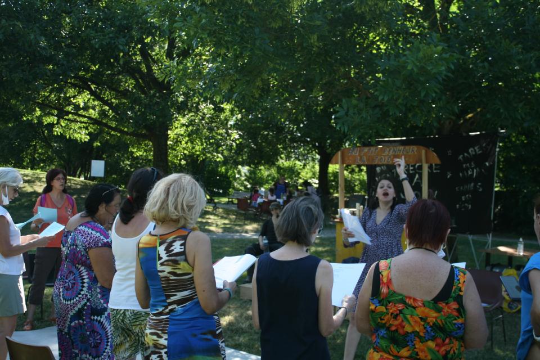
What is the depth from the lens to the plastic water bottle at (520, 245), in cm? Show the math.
Opposite edges: (520, 237), (520, 254)
Physical size across the line of sight ≈ 26.9 cm
Size in pixels = 254 - 237 = 17 px
Focal length ≈ 510 px
Distance = focal length * physical size / size in pixels = 510 * 26.9 / 17 = 807.0 cm
